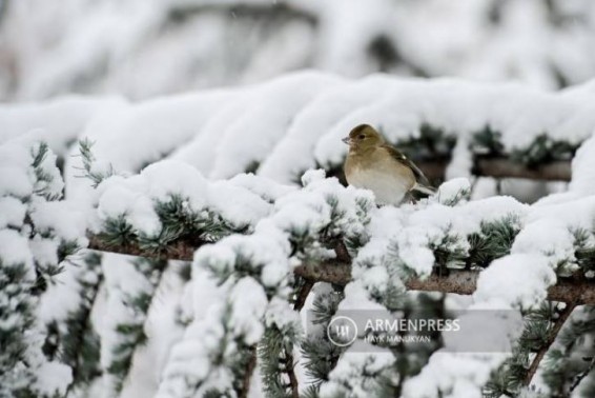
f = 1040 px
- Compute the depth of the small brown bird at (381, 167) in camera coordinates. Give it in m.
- 1.22 m
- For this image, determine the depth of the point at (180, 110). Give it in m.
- 1.36 m
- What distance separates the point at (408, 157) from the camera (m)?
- 1.24 m
